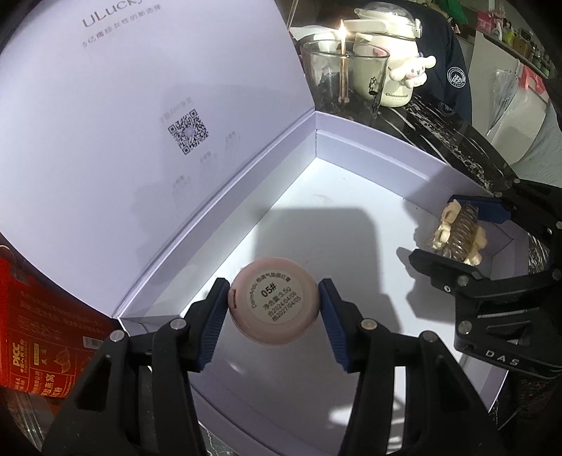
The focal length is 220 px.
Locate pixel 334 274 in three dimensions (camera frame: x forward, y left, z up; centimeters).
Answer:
(14.9, -4.3, -3.5)

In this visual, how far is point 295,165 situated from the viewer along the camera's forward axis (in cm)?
18.2

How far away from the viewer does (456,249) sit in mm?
98

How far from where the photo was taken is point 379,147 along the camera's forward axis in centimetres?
14.9

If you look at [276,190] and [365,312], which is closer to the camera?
[365,312]

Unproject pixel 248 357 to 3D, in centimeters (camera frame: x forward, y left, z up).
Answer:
(12.6, 1.8, -9.0)

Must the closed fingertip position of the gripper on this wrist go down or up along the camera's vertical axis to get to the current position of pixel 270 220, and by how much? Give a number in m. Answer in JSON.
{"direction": "up", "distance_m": 0.039}

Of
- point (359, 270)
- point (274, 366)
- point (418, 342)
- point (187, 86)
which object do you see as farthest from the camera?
point (359, 270)

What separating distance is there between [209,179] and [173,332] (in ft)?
0.306

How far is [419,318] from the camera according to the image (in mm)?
120

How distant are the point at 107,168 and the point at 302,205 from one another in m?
0.147

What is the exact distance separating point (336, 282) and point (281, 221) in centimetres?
6.7

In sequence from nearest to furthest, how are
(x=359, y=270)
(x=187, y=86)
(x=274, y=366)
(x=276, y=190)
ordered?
(x=187, y=86) < (x=274, y=366) < (x=359, y=270) < (x=276, y=190)

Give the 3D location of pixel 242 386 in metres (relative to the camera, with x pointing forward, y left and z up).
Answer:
(0.114, 0.022, -0.108)

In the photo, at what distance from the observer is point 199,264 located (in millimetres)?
147

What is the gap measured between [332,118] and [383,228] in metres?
0.097

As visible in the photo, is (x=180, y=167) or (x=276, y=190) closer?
(x=180, y=167)

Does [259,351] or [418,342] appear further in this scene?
[259,351]

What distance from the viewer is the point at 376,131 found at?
14.0cm

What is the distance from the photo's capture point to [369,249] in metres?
0.153

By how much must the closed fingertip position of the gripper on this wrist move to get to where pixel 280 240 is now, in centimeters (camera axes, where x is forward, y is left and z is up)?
(3.8, -0.5, 2.3)

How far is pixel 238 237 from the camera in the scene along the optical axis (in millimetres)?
168

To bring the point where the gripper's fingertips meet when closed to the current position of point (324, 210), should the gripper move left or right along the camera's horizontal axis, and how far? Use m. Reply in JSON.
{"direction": "right", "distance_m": 0.041}

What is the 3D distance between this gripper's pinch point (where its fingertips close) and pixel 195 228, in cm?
6.1

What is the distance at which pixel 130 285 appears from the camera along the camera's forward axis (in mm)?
102

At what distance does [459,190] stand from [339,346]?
15.4 centimetres

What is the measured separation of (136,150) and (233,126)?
6.2 cm
